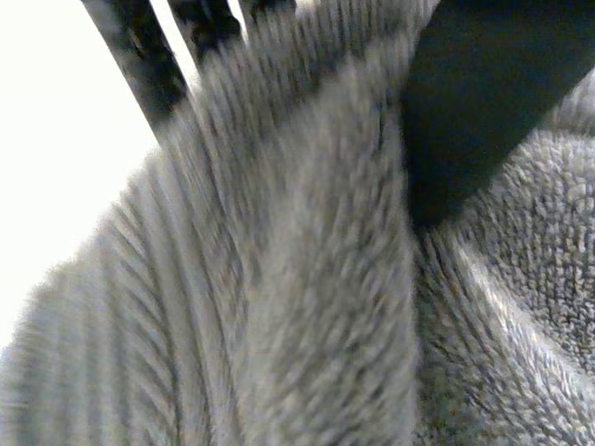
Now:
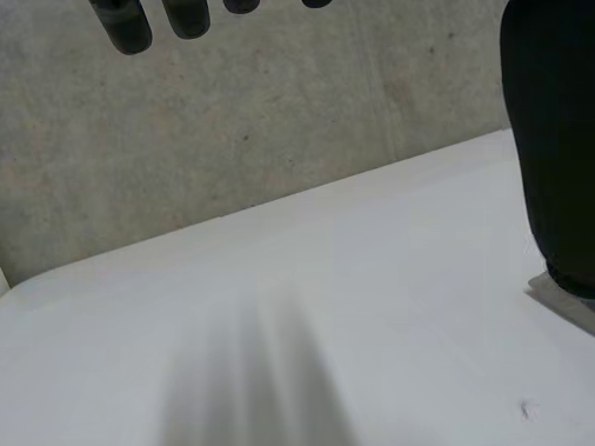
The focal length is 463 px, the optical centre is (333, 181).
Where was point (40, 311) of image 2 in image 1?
out of view
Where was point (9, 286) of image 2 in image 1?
out of view
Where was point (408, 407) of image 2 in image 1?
out of view
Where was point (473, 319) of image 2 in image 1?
out of view
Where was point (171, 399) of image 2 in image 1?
out of view
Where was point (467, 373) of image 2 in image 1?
out of view
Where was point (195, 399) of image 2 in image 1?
out of view
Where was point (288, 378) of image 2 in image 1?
out of view
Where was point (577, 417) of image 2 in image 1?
out of view
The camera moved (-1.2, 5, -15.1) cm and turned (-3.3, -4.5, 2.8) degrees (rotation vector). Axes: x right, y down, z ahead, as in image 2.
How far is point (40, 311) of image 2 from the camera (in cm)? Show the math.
In image 1: out of view, so can't triangulate
Depth ≈ 47.8 cm
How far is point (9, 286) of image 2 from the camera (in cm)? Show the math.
In image 1: out of view, so can't triangulate
Depth ≈ 62.1 cm
